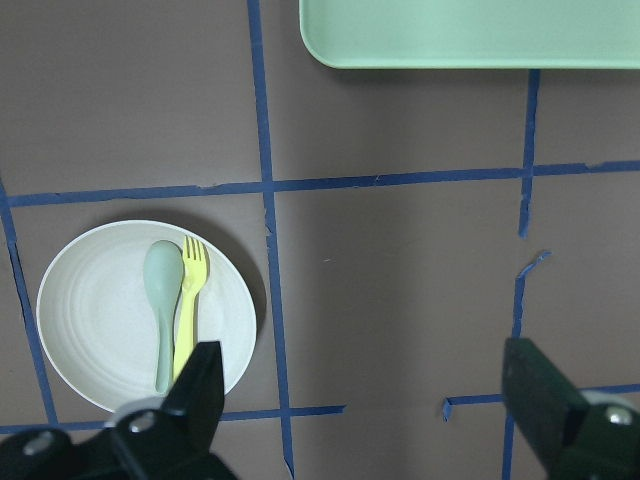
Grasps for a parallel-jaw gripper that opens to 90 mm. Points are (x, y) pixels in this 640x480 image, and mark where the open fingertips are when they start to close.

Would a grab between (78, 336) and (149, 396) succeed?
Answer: No

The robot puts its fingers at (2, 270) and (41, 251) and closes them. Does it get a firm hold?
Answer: No

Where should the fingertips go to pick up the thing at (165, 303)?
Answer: [[135, 274], [208, 334]]

